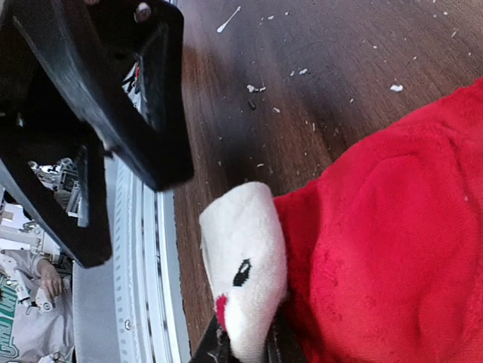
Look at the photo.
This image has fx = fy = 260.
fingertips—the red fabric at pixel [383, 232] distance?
The distance separating the red fabric at pixel [383, 232] from the fingertips is 63 mm.
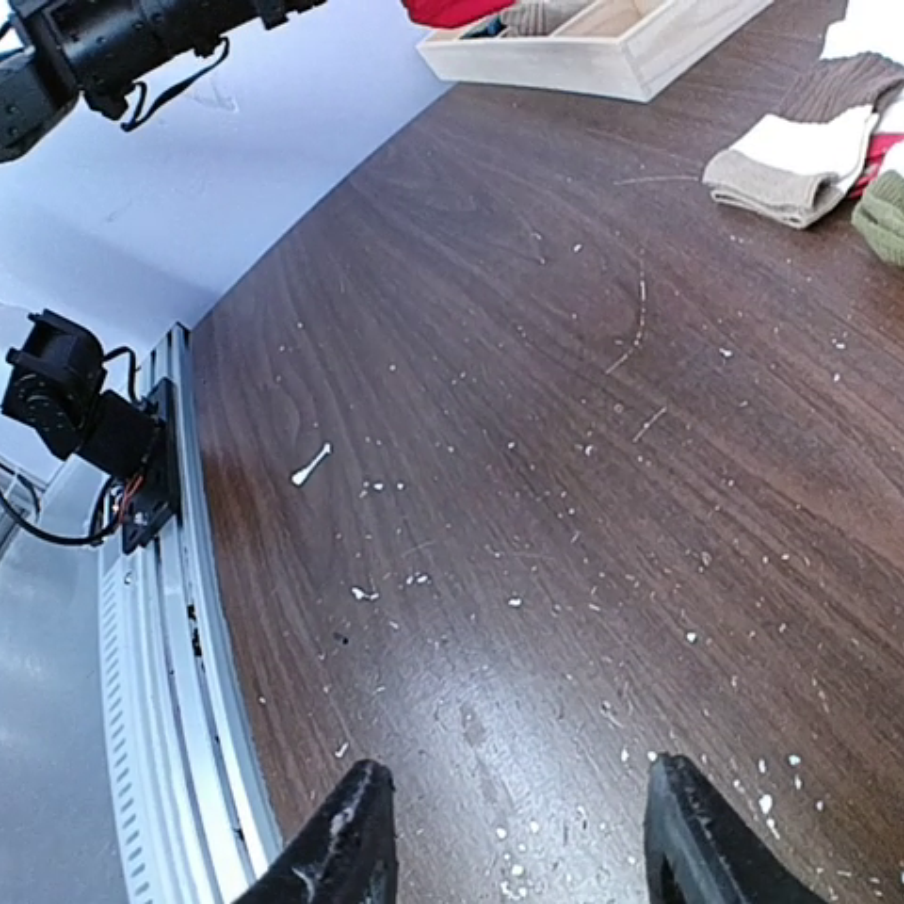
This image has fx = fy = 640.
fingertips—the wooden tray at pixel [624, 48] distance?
The distance separating the wooden tray from the fingertips is 411 mm.
